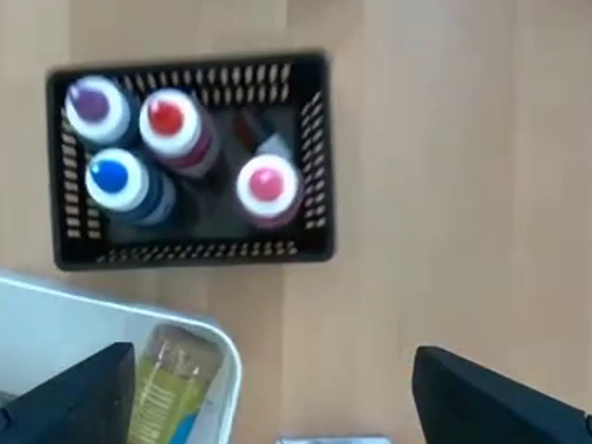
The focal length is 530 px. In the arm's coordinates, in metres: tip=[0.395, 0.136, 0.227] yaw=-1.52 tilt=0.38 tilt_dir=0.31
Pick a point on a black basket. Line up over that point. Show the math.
Black basket: pixel (275, 83)
Spot straight below the gripper: (278, 310)
Gap right in the image ≈ -0.001 m
Gap up in the image ≈ 0.131 m
Image right, in the arm's axes = (cos(yaw), sin(yaw)) = (cos(-1.52), sin(-1.52)) = (0.051, -0.999)
Image up, in the arm's axes = (-sin(yaw), cos(yaw)) = (0.999, 0.051)
Move = gap right * image right + gap up * image up = -0.001 * (0.051, -0.999) + 0.131 * (0.999, 0.051) = (0.131, 0.008) m
Target = tip + move = (0.395, 0.136) + (0.131, 0.008) = (0.526, 0.144) m
Distance to move = sqrt(0.131^2 + 0.008^2) = 0.131 m
Lined up before the move (within 0.02 m)? 0.131 >= 0.02, so no
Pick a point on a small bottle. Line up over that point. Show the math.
Small bottle: pixel (129, 188)
Spot straight below the gripper: (278, 310)
Gap right in the image ≈ -0.069 m
Gap up in the image ≈ 0.062 m
Image right, in the arm's axes = (cos(yaw), sin(yaw)) = (cos(-1.52), sin(-1.52)) = (0.051, -0.999)
Image up, in the arm's axes = (-sin(yaw), cos(yaw)) = (0.999, 0.051)
Move = gap right * image right + gap up * image up = -0.069 * (0.051, -0.999) + 0.062 * (0.999, 0.051) = (0.058, 0.072) m
Target = tip + move = (0.395, 0.136) + (0.058, 0.072) = (0.453, 0.208) m
Distance to move = sqrt(0.058^2 + 0.072^2) = 0.092 m
Lined up before the move (within 0.02 m)? 0.092 >= 0.02, so no
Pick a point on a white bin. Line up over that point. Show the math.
White bin: pixel (5, 328)
Spot straight below the gripper: (278, 310)
Gap right in the image ≈ -0.182 m
Gap up in the image ≈ -0.013 m
Image right, in the arm's axes = (cos(yaw), sin(yaw)) = (cos(-1.52), sin(-1.52)) = (0.051, -0.999)
Image up, in the arm's axes = (-sin(yaw), cos(yaw)) = (0.999, 0.051)
Move = gap right * image right + gap up * image up = -0.182 * (0.051, -0.999) + (-0.013) * (0.999, 0.051) = (-0.022, 0.181) m
Target = tip + move = (0.395, 0.136) + (-0.022, 0.181) = (0.373, 0.317) m
Distance to move = sqrt((-0.022)^2 + 0.181^2) = 0.182 m
Lined up before the move (within 0.02 m)? 0.182 >= 0.02, so no
